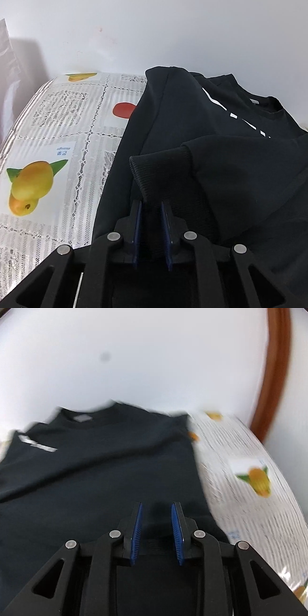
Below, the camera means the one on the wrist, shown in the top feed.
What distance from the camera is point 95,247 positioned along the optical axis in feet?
0.207

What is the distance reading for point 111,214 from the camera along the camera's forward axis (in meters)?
0.112

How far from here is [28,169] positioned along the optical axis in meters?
0.139

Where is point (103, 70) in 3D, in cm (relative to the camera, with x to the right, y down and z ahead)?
(-9.7, -16.4, 27.9)

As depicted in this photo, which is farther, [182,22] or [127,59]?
[127,59]

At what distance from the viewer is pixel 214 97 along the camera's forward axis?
26.4cm

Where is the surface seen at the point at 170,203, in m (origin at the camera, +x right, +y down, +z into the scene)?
(0.013, 0.039, 0.124)

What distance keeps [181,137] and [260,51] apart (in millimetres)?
282

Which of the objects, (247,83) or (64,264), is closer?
(64,264)

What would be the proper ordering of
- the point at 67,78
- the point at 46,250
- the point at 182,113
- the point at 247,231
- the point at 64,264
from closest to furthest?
the point at 64,264 → the point at 46,250 → the point at 247,231 → the point at 182,113 → the point at 67,78

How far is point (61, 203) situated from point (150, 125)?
11.8 cm

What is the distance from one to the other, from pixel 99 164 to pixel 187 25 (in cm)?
26.5

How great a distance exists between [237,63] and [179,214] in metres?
0.313

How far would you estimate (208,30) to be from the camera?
0.217 meters

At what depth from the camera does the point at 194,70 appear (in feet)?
0.941

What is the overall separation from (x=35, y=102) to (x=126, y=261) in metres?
0.263

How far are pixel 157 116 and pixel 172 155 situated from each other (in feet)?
0.208

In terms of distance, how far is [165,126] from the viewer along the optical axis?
0.172 metres

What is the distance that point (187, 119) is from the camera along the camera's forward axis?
18.7cm

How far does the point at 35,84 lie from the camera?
0.836 ft

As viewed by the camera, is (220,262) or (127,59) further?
(127,59)

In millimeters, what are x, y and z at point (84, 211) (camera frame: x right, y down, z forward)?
(-62, 51, 131)

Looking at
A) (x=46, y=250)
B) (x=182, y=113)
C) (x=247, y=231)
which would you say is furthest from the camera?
(x=182, y=113)
